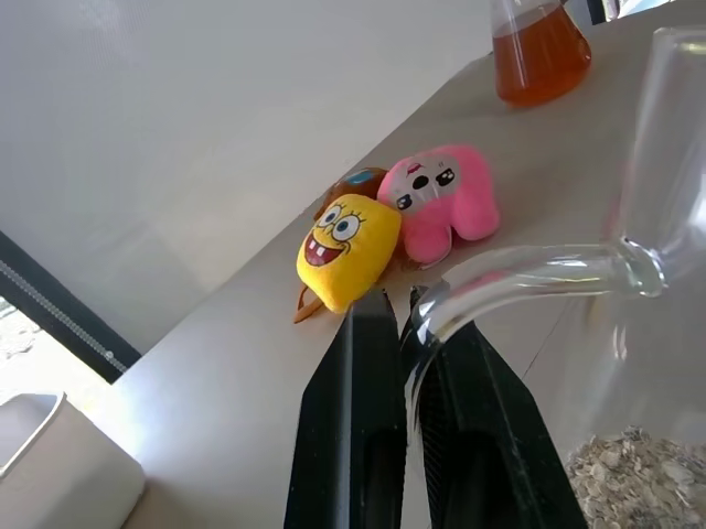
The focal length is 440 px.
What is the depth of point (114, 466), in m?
0.266
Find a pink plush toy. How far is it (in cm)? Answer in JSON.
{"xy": [439, 187], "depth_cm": 31.9}
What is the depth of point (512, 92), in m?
0.447
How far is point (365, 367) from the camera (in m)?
0.067
